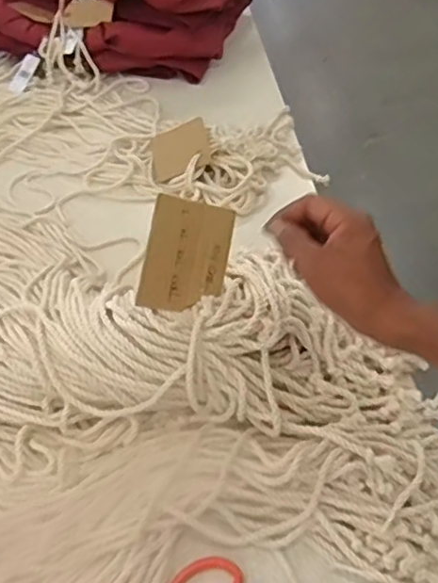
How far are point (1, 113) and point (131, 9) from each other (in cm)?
29.7

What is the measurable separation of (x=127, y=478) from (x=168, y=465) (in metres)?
0.04

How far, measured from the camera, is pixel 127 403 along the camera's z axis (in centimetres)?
61.7

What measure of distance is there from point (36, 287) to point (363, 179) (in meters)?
1.67

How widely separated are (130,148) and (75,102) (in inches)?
7.46

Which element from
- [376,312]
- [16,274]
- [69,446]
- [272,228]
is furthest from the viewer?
[16,274]

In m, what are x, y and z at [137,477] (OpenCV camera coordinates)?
(-0.080, 0.180, 0.607)

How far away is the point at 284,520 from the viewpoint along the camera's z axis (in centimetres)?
58.6

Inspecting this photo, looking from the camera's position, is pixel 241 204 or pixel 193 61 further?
pixel 193 61

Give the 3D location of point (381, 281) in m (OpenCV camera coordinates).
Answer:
(0.119, -0.008, 0.447)

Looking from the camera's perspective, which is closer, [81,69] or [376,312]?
[376,312]

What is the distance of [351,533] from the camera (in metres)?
0.57

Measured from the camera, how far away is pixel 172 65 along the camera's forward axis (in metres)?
1.08

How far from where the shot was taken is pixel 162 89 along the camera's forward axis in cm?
110.7

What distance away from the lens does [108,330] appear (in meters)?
0.60

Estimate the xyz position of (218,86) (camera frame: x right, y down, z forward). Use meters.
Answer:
(-0.002, -0.380, 1.104)

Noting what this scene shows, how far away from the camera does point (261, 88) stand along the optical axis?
1.09 m

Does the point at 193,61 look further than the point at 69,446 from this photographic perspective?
Yes

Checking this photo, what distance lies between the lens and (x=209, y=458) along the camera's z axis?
23.77 inches

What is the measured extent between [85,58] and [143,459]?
78.7 centimetres

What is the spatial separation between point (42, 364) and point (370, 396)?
1.116 ft

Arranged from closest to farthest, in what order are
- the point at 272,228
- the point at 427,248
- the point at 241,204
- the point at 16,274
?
the point at 272,228, the point at 16,274, the point at 241,204, the point at 427,248

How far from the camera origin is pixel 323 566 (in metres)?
0.57
